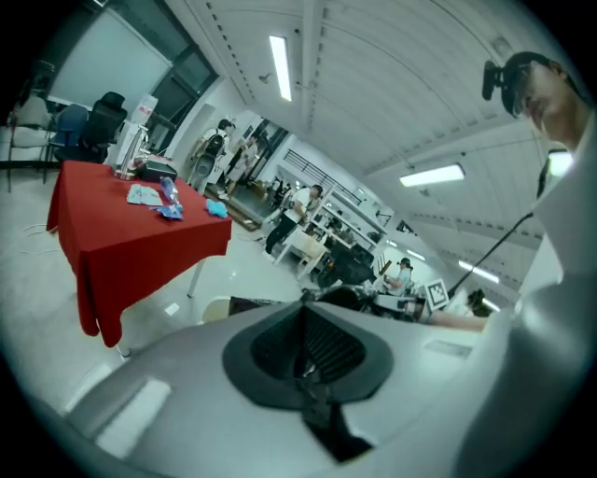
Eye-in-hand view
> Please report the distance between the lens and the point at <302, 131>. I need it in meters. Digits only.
3.29
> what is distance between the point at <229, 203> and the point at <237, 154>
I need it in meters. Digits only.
1.93
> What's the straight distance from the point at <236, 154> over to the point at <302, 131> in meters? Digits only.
2.32
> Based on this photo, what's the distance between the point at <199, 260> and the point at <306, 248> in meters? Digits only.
1.85
